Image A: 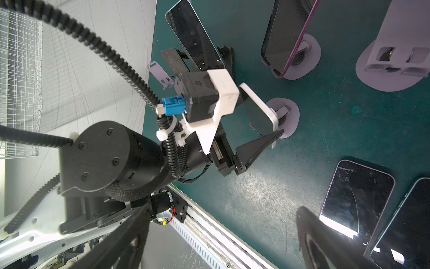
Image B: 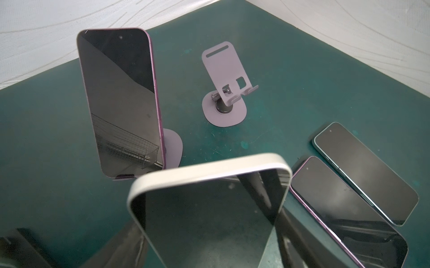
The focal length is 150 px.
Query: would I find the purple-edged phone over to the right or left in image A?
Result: Right
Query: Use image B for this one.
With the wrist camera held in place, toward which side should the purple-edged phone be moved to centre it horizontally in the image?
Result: Right
